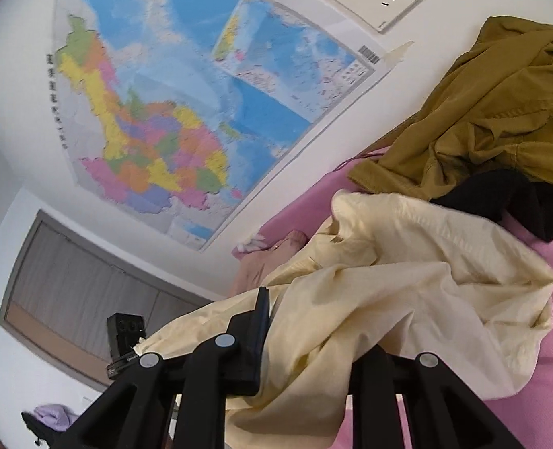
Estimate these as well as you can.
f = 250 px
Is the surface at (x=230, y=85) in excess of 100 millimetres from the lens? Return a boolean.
True
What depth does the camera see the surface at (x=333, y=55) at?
245 millimetres from the camera.
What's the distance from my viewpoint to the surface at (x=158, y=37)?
Approximately 259 millimetres.
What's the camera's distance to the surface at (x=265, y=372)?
Its depth is about 77 millimetres.
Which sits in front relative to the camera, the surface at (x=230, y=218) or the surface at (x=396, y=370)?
The closer one is the surface at (x=396, y=370).
